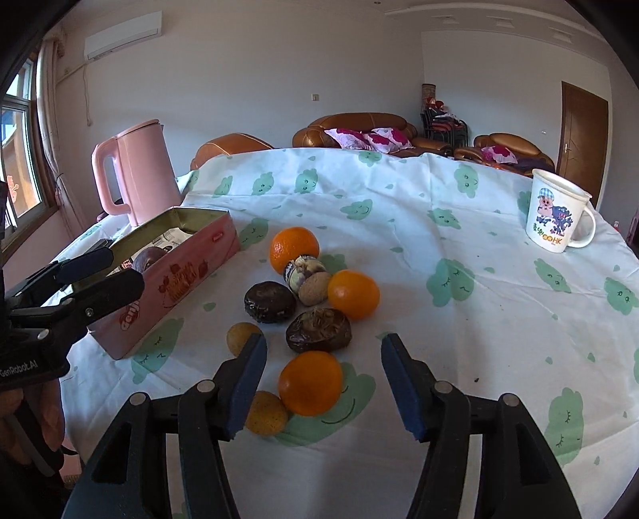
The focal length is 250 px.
Question: Checking: how far is the pink tin box seen at (x=176, y=280) from the spot at (x=360, y=397) in cm? Reply in plain English.
Answer: The pink tin box seen at (x=176, y=280) and the spot at (x=360, y=397) are 19.2 cm apart.

Question: Compare the spot at (x=376, y=141) with the pink tin box seen at (x=176, y=280): which one is closer to the camera? Reply in plain English.
Answer: Checking the spot at (x=376, y=141) against the pink tin box seen at (x=176, y=280), the one with less depth is the pink tin box seen at (x=176, y=280).

Question: Distance of the spot at (x=451, y=377) from the lens in cm? Reply in plain English.
Answer: In camera coordinates, the spot at (x=451, y=377) has a depth of 13.1 cm.

Question: The spot at (x=429, y=96) — depth in cm? Reply in plain English.
Answer: Measured from the camera, the spot at (x=429, y=96) is 326.8 cm away.

Question: Find the distance between the spot at (x=360, y=397) and the camera. Measure in cm. Reply in plain English.
Answer: From the lens, the spot at (x=360, y=397) is about 13.2 cm away.

Question: I want the one farther from the camera, the spot at (x=459, y=373) or the spot at (x=422, y=216). Reply in plain English.
Answer: Of the two, the spot at (x=459, y=373) and the spot at (x=422, y=216), the farther is the spot at (x=422, y=216).

Question: What is the depth value of the spot at (x=156, y=202) in cm? Reply in plain English.
Answer: The spot at (x=156, y=202) is at a depth of 41.5 cm.

